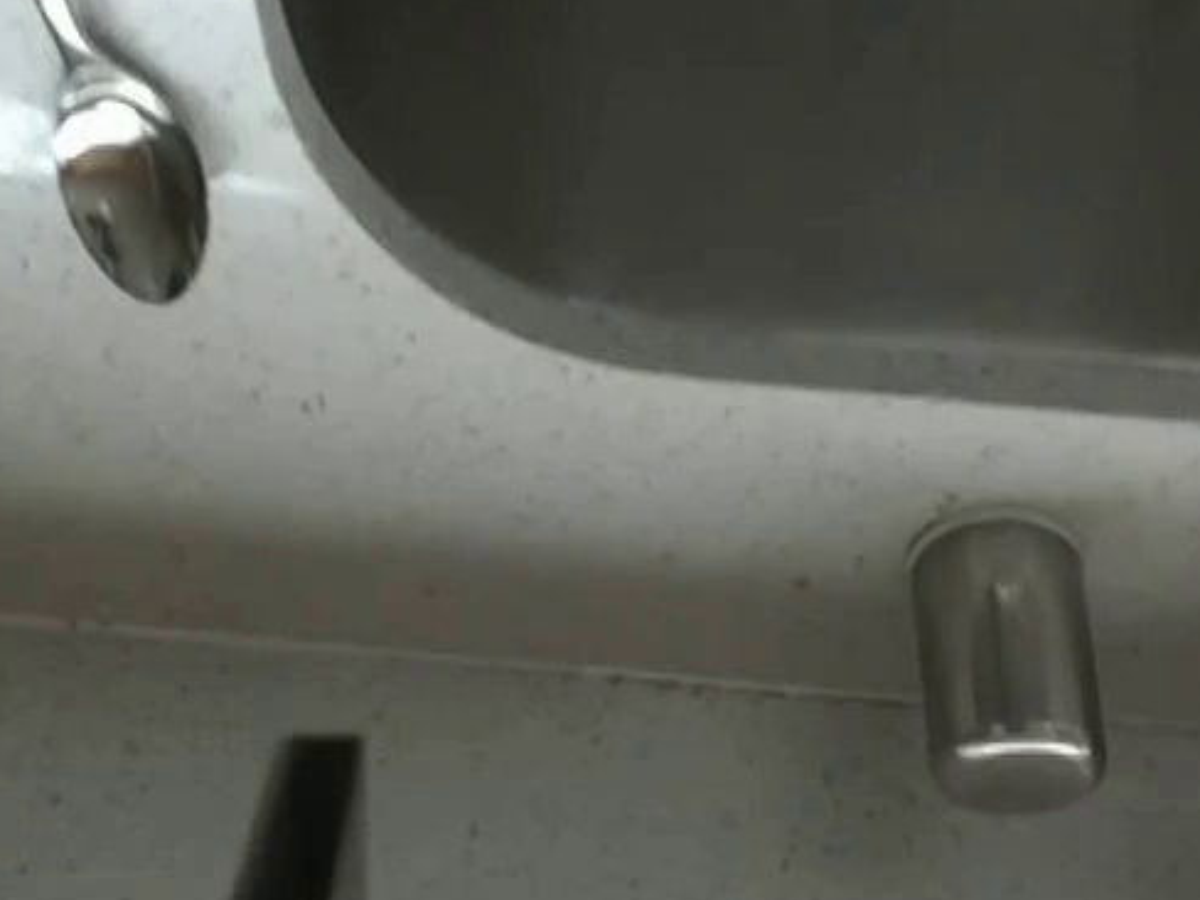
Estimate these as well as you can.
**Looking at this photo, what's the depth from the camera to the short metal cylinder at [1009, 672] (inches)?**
17.4 inches.

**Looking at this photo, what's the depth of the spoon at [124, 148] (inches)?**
14.7 inches.

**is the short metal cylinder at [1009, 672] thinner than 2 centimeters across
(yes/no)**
No.

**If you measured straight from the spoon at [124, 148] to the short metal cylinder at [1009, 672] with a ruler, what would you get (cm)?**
24.1 centimeters.

